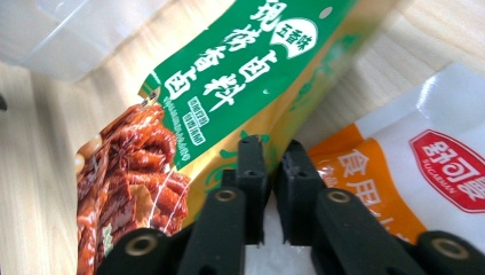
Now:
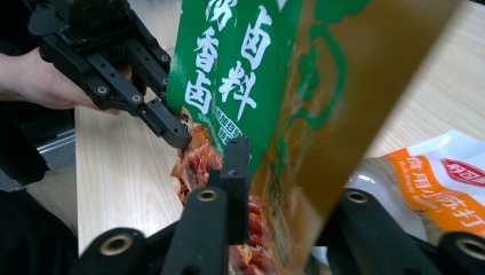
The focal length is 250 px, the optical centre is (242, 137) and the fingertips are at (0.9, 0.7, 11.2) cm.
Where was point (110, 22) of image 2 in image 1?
out of view
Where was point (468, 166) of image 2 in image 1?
[462, 148]
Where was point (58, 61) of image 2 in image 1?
out of view
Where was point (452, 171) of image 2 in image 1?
[430, 160]
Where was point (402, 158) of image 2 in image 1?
[330, 159]
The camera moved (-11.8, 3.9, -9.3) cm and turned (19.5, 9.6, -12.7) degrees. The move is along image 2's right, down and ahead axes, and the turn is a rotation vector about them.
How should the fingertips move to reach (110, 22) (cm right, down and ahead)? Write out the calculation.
Same point in image 1: out of view, so can't triangulate
Depth by eye ≈ 19.4 cm
Right of the camera ≈ -10.4 cm
Down from the camera ≈ -9.0 cm
Offset = (right, down, depth) - fingertips = (-10.4, -9.0, 19.4) - (0.9, 0.7, 11.2) = (-11.3, -9.7, 8.2) cm
Between the fingers? no
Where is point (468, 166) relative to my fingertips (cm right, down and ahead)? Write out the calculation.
Same point in image 1: (462, 148)
Lens distortion: small
With the camera's turn undone = (462, 148) rotated by (-19.5, -9.6, 12.7) degrees = (398, 275)
Parallax in y = 275 - 166 = 109 px
Pixels from centre = 275 - 137 = 138 px
Depth = (focal length · move down - pixels from centre · move ahead) / parallax = (250 · 3.9 - 138 · (-9.3)) / 109 = (975 - (-1283.4)) / 109 = 2258.4 / 109 = 20.7 cm
Right of the camera ≈ 19.0 cm
Down from the camera ≈ 2.4 cm
Offset = (right, down, depth) - fingertips = (19.0, 2.4, 20.7) - (0.9, 0.7, 11.2) = (18.1, 1.7, 9.5) cm
Between the fingers? no
